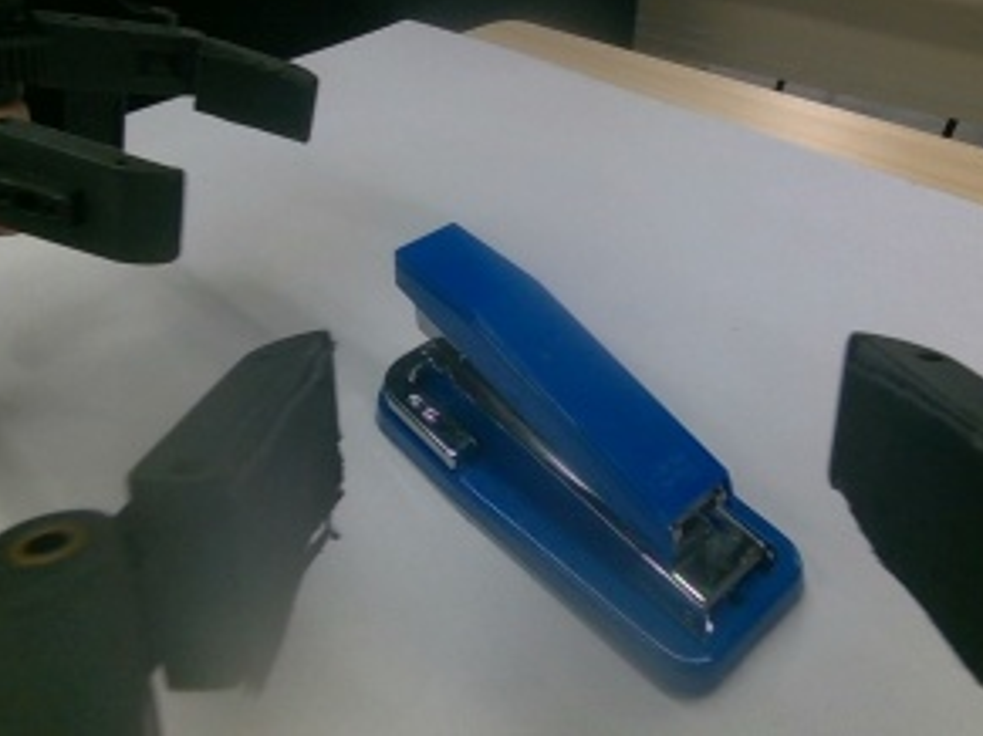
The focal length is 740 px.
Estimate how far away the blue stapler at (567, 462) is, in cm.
20.3
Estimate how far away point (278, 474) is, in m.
0.074
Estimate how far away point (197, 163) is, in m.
0.401
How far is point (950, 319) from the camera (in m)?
0.262
